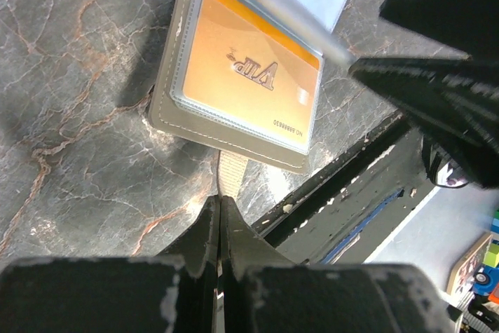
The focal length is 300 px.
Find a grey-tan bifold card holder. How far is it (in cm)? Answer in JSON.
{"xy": [235, 96], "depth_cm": 14.6}
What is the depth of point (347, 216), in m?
0.28
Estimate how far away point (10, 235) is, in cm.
13.0
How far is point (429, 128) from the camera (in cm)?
13.7
